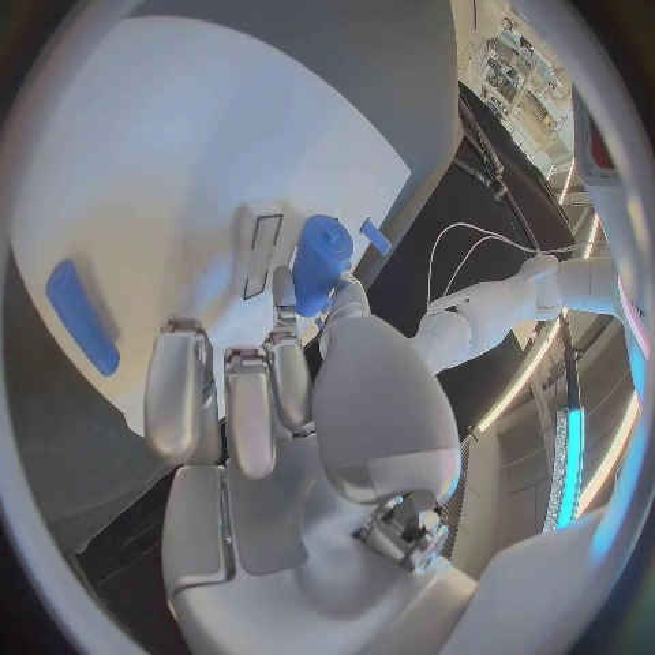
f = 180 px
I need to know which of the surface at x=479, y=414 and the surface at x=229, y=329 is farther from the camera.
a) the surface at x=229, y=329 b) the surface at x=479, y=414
b
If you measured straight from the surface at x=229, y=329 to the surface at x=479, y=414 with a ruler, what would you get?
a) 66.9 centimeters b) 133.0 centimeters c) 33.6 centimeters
b
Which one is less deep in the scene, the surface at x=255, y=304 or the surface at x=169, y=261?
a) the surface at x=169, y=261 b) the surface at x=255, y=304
a
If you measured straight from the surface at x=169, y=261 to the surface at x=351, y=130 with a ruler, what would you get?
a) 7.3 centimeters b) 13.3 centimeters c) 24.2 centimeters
b
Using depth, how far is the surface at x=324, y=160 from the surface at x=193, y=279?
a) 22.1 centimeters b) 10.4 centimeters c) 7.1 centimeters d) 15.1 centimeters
b
